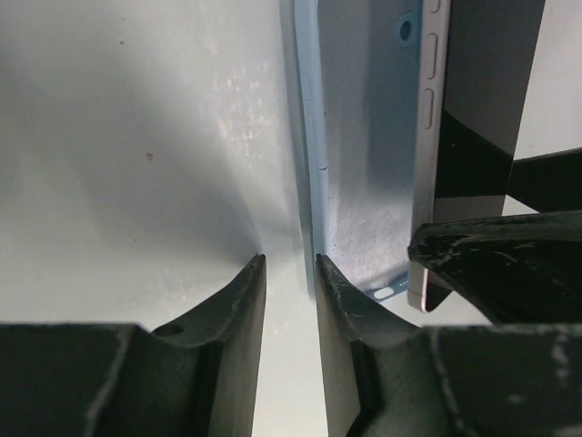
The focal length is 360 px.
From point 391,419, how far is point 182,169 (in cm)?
9.7

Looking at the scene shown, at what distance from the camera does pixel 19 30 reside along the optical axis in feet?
0.283

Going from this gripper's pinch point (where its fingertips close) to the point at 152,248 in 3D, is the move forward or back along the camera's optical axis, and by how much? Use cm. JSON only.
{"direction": "back", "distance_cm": 2.2}

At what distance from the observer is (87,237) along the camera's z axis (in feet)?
0.379

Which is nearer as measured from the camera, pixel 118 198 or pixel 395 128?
pixel 118 198

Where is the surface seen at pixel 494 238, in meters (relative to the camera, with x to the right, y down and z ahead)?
(0.058, 0.006, 0.102)

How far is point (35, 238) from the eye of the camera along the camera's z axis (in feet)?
0.357

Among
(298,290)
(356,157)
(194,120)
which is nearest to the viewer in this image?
(194,120)

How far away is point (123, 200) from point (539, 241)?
0.121 meters

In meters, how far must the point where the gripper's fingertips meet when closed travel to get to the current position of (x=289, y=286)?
0.022

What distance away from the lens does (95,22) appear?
0.300 ft

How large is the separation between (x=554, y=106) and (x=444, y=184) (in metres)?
0.123

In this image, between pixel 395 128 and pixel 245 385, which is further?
pixel 395 128

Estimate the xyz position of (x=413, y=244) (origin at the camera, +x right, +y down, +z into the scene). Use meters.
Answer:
(0.042, 0.010, 0.125)

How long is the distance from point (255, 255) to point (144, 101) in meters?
0.070

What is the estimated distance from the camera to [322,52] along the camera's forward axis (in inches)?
4.78

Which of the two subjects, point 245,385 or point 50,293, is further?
point 50,293

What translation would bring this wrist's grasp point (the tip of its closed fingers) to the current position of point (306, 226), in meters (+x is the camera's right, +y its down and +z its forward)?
(0.008, -0.014, 0.004)

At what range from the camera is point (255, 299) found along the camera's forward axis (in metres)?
0.108

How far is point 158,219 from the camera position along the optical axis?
123mm

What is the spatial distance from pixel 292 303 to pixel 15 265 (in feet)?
0.358

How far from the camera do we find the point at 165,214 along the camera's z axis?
0.124 m

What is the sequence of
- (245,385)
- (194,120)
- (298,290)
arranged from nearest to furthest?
(245,385)
(194,120)
(298,290)

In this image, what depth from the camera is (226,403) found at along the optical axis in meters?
0.068

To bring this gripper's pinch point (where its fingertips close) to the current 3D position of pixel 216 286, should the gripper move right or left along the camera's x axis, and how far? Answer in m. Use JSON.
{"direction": "left", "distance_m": 0.029}

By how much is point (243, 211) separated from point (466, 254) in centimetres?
7.8

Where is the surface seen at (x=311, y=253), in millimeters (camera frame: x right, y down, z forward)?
(9, 17, 163)
